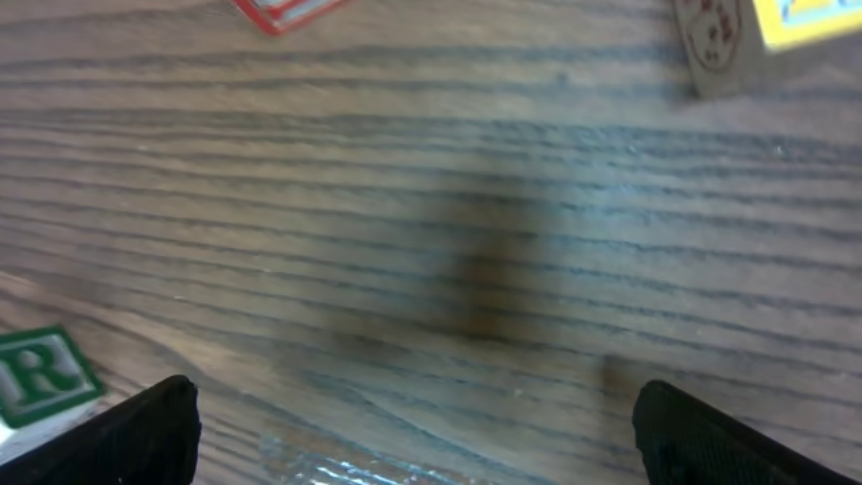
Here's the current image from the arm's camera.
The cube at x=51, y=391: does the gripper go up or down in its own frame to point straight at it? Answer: down
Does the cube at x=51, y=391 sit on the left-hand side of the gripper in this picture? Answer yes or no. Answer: yes
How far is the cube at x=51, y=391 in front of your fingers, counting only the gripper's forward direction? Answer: ~2.6 cm
